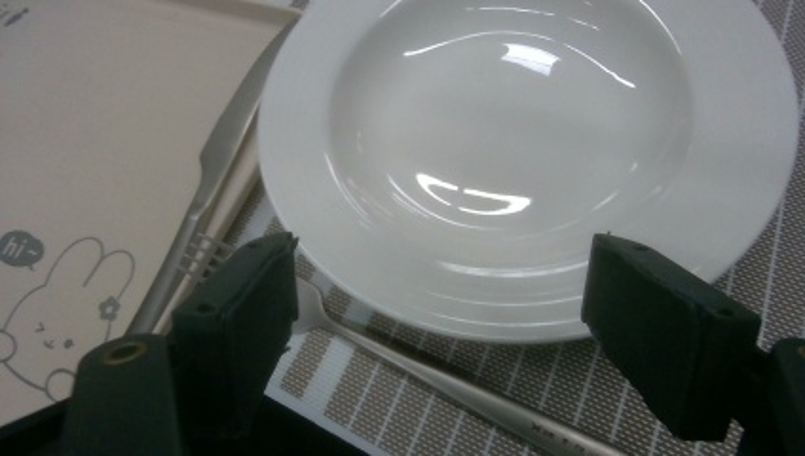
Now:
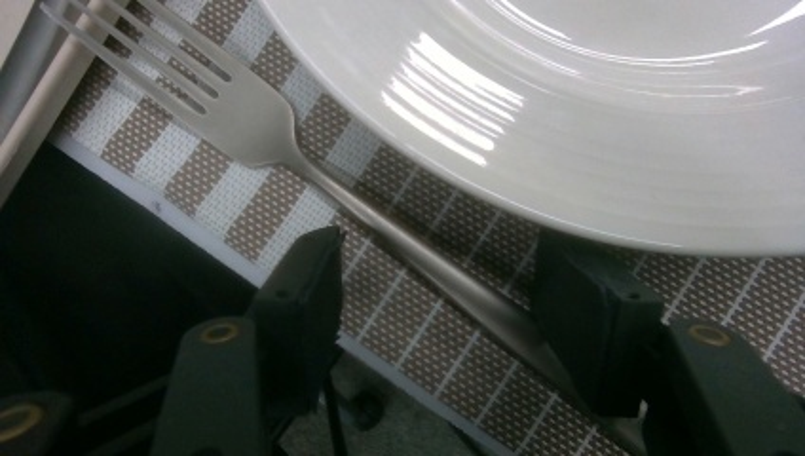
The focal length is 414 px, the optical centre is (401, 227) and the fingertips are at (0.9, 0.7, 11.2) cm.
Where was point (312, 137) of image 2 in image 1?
[332, 307]
